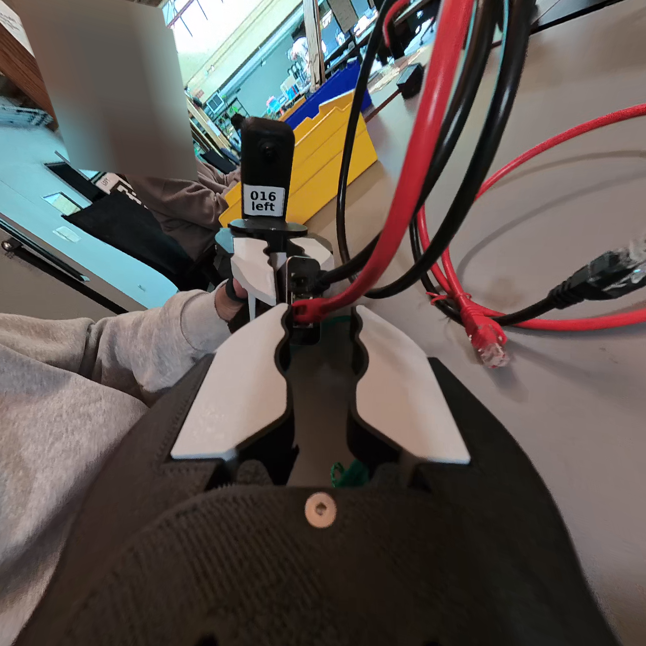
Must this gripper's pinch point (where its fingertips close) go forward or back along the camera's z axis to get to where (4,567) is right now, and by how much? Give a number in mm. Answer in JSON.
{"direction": "forward", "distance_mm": 42}

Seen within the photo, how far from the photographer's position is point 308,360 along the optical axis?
25.1cm

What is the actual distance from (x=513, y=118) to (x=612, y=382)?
31.2 centimetres

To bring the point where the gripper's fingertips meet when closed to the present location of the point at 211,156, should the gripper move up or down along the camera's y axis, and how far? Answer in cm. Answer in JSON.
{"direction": "up", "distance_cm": 118.5}

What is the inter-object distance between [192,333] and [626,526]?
1.175ft

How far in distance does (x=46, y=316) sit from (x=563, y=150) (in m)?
4.100

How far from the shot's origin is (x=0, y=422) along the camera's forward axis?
0.237 metres

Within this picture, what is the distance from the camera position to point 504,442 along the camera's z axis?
6.8 cm

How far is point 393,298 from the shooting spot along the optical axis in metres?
0.233

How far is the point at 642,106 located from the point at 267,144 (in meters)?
0.263

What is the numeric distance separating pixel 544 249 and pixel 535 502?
0.177 metres

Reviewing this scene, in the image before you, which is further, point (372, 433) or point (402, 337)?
point (402, 337)

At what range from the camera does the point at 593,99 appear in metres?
0.233

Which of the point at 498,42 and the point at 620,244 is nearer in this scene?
the point at 620,244

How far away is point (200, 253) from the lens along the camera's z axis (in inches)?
44.74

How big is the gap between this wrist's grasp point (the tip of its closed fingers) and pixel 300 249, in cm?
8.6

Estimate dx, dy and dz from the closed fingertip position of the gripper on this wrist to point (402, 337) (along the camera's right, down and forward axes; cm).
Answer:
(3.1, 1.3, -4.0)

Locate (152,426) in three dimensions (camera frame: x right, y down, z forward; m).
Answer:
(-0.043, 0.026, 0.069)

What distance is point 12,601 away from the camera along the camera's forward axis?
0.179m

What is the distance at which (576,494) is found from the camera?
0.105 meters

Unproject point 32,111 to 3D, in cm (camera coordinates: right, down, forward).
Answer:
(-425.6, -309.9, 396.6)

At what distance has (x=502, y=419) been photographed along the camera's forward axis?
0.439 ft

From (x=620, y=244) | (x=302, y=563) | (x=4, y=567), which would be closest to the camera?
(x=302, y=563)

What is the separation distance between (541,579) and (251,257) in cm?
19.0

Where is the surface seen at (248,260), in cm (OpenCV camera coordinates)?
(-5.0, -4.2, 18.1)

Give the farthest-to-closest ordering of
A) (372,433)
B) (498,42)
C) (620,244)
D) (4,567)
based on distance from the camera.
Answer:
(498,42), (4,567), (620,244), (372,433)

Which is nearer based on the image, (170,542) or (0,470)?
(170,542)
